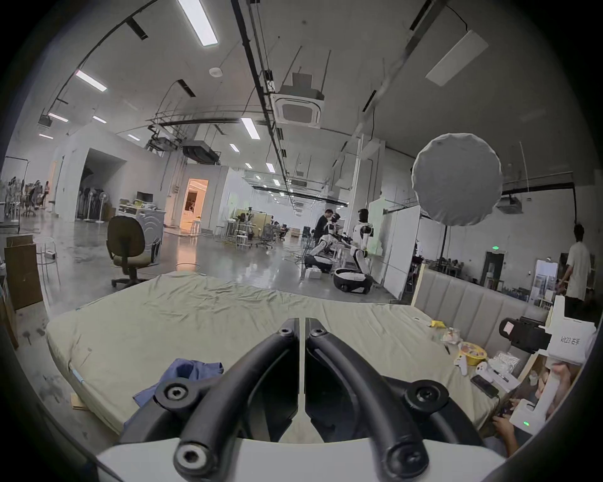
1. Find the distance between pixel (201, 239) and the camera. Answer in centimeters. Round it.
561
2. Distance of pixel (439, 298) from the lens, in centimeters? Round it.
103
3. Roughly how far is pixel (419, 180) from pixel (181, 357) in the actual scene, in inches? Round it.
71
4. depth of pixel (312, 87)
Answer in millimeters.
4124
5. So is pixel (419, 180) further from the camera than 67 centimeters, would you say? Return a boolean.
true
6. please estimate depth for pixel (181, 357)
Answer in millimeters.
409
